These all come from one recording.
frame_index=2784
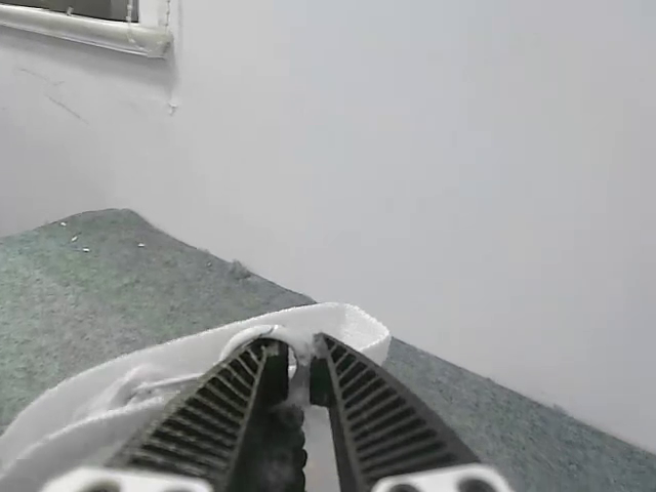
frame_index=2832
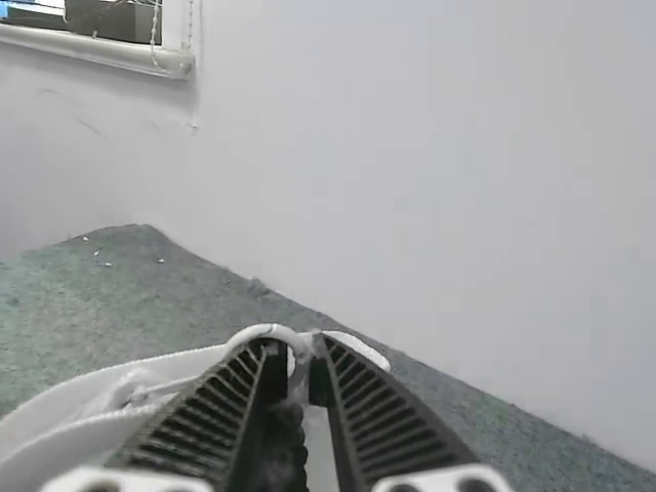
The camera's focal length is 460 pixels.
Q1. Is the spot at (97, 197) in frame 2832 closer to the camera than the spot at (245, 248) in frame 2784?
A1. no

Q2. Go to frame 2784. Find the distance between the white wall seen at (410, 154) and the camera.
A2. around 47.7 centimetres

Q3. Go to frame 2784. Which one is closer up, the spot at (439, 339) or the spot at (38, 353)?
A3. the spot at (38, 353)

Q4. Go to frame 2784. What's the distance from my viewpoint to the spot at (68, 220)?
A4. around 70.5 centimetres

